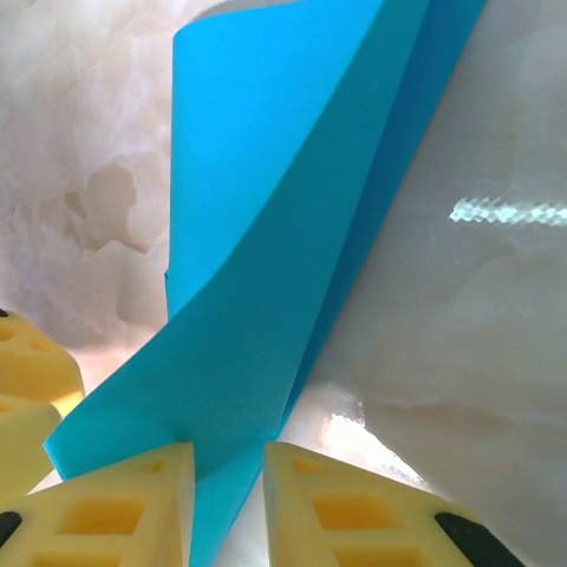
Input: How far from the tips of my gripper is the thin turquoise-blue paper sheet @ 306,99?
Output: Approximately 0.074 metres
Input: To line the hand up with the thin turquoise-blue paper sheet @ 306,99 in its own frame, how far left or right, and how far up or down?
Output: Right: 0.015 metres; up: 0.066 metres
